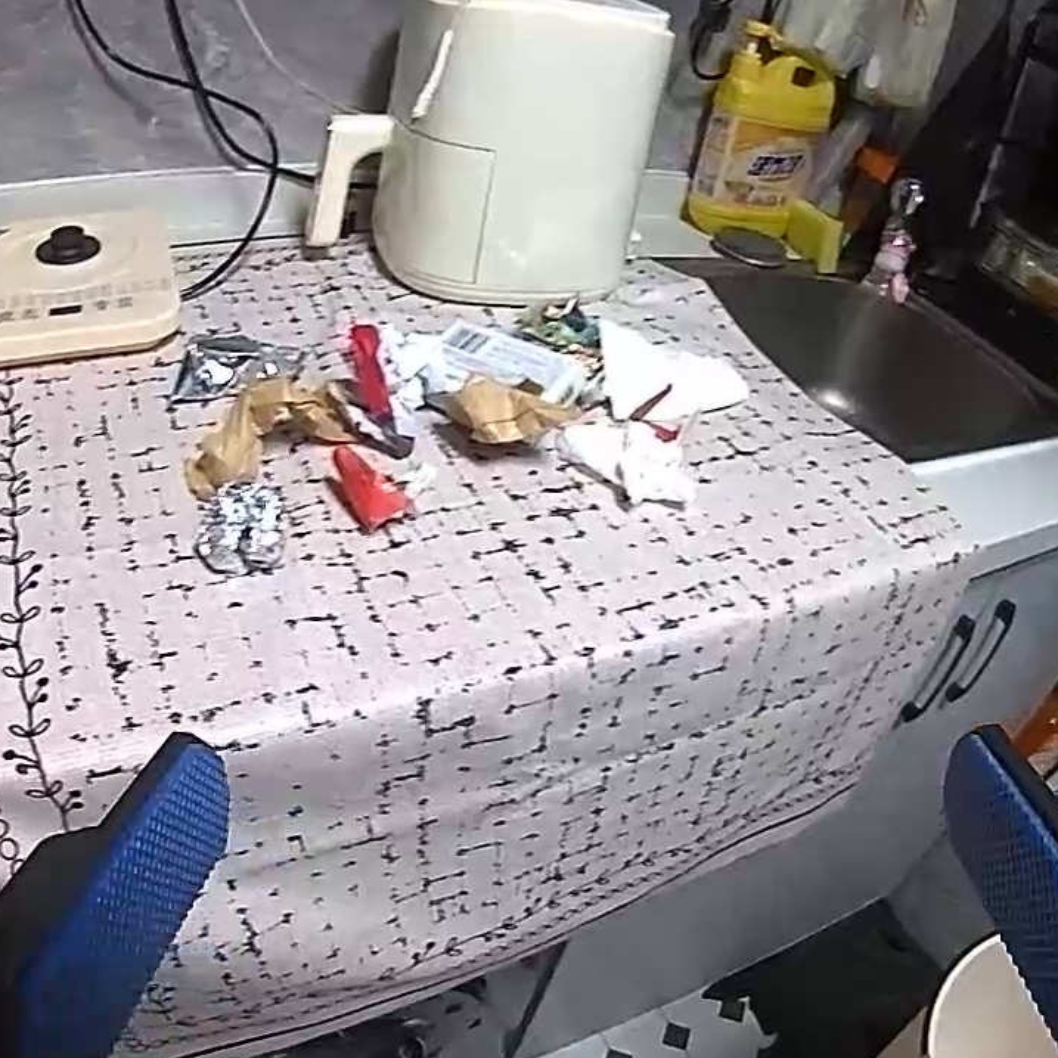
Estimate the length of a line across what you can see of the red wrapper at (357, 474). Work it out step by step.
Physical size ≈ 5.0 cm
Edges: (336, 447), (393, 521)
Size in pixels = √((393 - 336)² + (521 - 447)²) = 93 px
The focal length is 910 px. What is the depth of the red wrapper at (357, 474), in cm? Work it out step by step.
Distance from the camera = focal length · physical size / size in pixels = 910 · 5.0 / 93 = 48.9 cm
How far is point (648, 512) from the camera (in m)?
0.543
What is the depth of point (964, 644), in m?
0.689
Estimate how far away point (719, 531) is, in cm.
54.2
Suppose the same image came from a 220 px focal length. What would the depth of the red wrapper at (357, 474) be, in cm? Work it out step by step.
Distance from the camera = focal length · physical size / size in pixels = 220 · 5.0 / 93 = 11.8 cm
